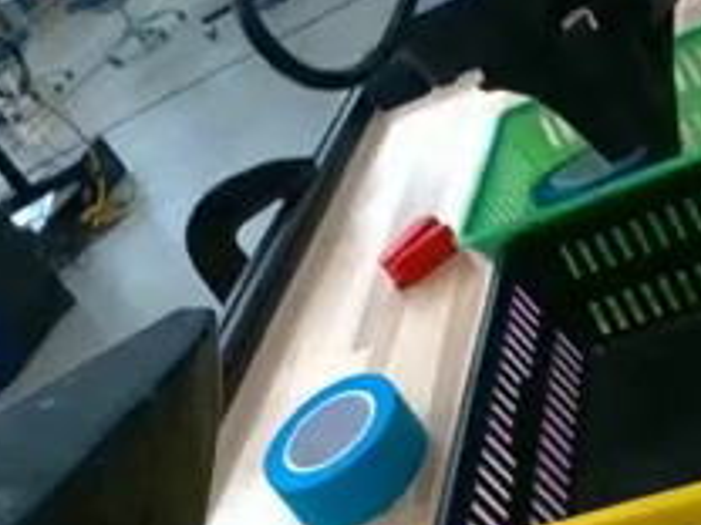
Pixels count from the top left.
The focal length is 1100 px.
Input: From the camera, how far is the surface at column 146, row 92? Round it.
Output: Approx. 451 cm
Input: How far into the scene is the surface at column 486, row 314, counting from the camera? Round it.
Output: Approx. 37 cm
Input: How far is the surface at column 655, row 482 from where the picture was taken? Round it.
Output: Approx. 34 cm
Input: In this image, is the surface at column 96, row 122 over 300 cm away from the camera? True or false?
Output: True
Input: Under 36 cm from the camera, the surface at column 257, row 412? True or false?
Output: False
